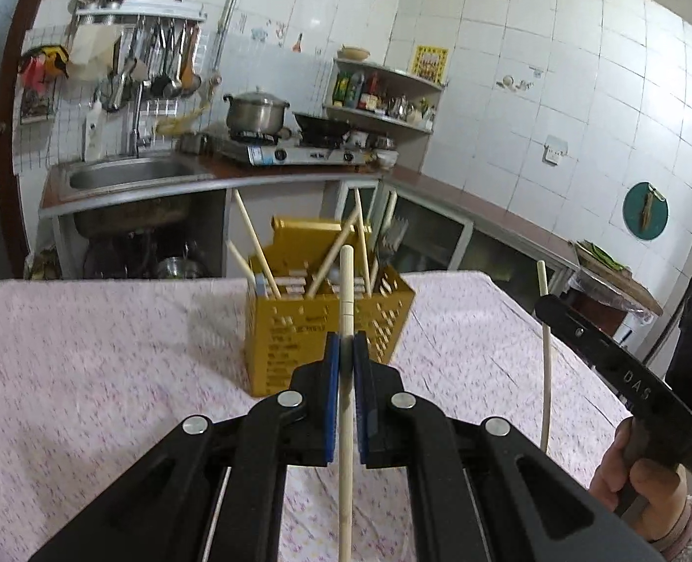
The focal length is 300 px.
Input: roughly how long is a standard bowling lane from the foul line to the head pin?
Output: about 18 meters (60 feet)
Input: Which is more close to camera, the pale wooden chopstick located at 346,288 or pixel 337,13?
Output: the pale wooden chopstick located at 346,288
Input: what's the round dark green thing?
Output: a round disc hanging on the wall
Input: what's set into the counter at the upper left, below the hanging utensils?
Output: a metal sink
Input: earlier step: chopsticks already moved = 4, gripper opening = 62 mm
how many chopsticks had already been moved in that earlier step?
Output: 4 chopsticks
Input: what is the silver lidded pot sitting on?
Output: the silver lidded pot is on the gas stove.
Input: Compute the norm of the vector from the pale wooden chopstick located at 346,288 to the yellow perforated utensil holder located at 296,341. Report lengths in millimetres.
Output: 141 mm
